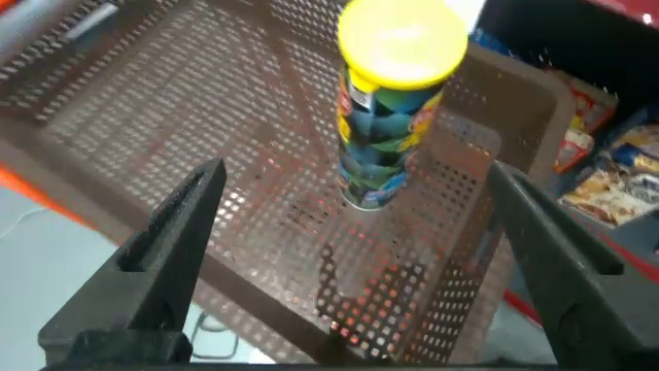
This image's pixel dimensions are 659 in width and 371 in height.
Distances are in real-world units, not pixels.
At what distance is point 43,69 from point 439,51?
0.46 m

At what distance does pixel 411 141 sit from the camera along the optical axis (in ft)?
0.84

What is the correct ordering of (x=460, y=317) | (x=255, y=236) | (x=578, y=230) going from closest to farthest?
1. (x=578, y=230)
2. (x=460, y=317)
3. (x=255, y=236)

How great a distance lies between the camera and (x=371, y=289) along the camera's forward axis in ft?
1.16

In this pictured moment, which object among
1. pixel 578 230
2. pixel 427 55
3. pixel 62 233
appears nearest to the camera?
pixel 578 230

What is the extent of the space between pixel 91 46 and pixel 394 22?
420 millimetres

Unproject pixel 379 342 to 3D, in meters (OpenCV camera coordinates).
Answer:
(0.048, 0.153, 0.338)

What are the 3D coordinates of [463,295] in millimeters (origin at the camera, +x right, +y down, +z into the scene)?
(110, 89, 284)

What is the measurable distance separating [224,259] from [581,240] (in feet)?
1.08

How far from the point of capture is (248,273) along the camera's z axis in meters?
0.36

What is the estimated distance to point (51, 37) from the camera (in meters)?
0.40

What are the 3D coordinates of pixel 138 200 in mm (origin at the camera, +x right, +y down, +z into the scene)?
(-222, 14, 390)

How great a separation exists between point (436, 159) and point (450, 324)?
0.641 feet

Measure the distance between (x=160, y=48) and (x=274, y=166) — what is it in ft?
0.80

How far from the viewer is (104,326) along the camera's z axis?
0.215ft

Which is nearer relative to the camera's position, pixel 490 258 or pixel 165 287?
pixel 165 287

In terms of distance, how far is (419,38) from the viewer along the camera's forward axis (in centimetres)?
19.7

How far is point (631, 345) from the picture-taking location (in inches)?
2.58

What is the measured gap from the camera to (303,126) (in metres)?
0.43

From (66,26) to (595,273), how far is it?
543 mm

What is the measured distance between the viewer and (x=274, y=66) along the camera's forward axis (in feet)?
1.51

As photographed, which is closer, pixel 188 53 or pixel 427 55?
pixel 427 55

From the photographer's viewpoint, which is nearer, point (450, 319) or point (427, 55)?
point (427, 55)
